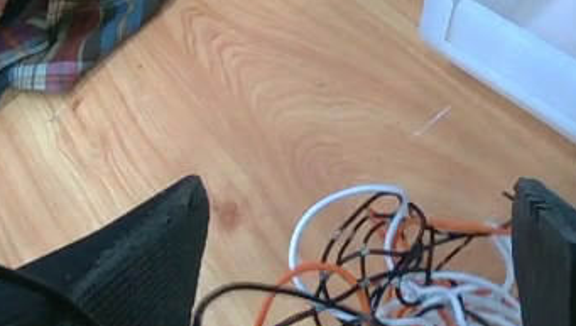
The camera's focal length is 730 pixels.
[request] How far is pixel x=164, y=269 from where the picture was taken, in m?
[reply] Seen from the camera, pixel x=164, y=269 lies at a depth of 0.13m.
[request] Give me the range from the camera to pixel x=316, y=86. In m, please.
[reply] Pixel x=316, y=86 lies at roughly 0.36m from the camera.
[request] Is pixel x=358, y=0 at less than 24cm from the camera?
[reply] Nope
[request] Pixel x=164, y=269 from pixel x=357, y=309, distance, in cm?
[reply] The estimated distance from pixel x=357, y=309 to pixel x=164, y=269 is 18cm.
